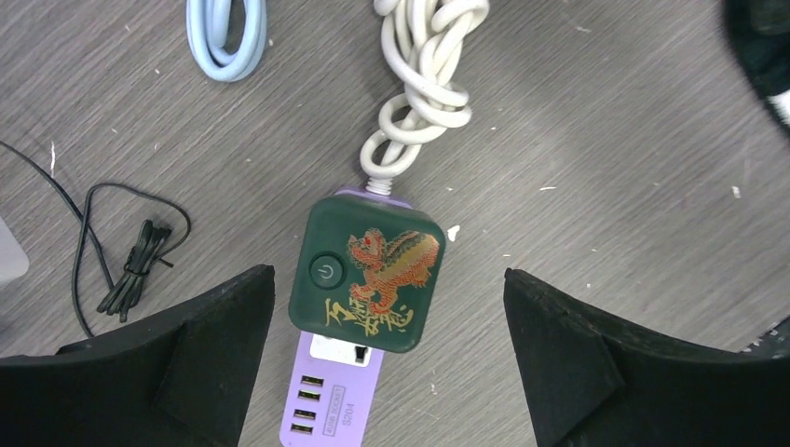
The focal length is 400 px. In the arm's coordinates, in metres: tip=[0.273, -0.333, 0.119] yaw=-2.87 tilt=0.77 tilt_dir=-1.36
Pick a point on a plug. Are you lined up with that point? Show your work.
Plug: at (335, 365)
Where the gripper would land, going straight down: (387, 268)
Error right in the picture ≈ -0.027 m
Error up in the picture ≈ -0.070 m
Picture right, in the arm's axes = (cos(yaw), sin(yaw)) = (cos(-2.87), sin(-2.87)) = (-0.963, -0.268)
Picture up, in the arm's axes = (-sin(yaw), cos(yaw)) = (0.268, -0.963)
Move = error right · picture right + error up · picture up = -0.027 · (-0.963, -0.268) + (-0.070) · (0.268, -0.963) = (0.007, 0.075) m
Target = tip + move = (0.273, -0.333) + (0.007, 0.075) = (0.280, -0.258) m
Distance to move = √(0.007² + 0.075²) = 0.075 m
Lined up (within 0.02 m)? 0.075 ≥ 0.02, so no
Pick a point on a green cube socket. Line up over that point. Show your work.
Green cube socket: at (374, 242)
Where the gripper would land, going straight down: (387, 268)
Error right in the picture ≈ -0.004 m
Error up in the picture ≈ 0.011 m
Picture right, in the arm's axes = (cos(yaw), sin(yaw)) = (cos(-2.87), sin(-2.87)) = (-0.963, -0.268)
Picture up, in the arm's axes = (-sin(yaw), cos(yaw)) = (0.268, -0.963)
Move = error right · picture right + error up · picture up = -0.004 · (-0.963, -0.268) + 0.011 · (0.268, -0.963) = (0.007, -0.010) m
Target = tip + move = (0.273, -0.333) + (0.007, -0.010) = (0.280, -0.343) m
Distance to move = √(0.007² + (-0.010)²) = 0.012 m
Lined up before the move (within 0.02 m)? 0.012 < 0.02, so yes
